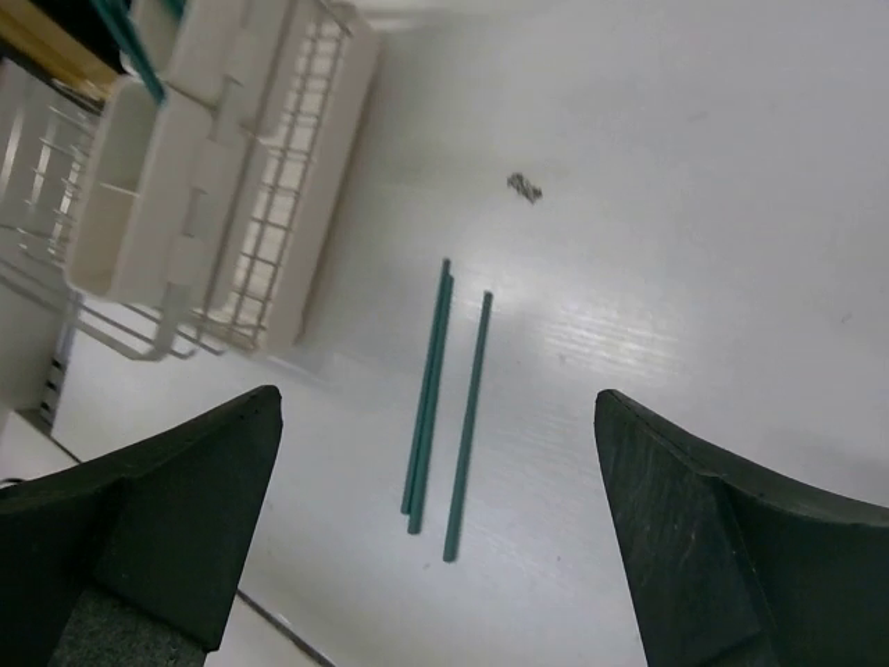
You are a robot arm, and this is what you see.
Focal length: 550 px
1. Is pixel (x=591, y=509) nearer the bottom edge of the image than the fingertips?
Yes.
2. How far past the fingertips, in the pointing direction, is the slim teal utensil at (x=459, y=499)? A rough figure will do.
0.07 m.
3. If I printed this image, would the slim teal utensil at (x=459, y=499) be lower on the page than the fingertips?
Yes.
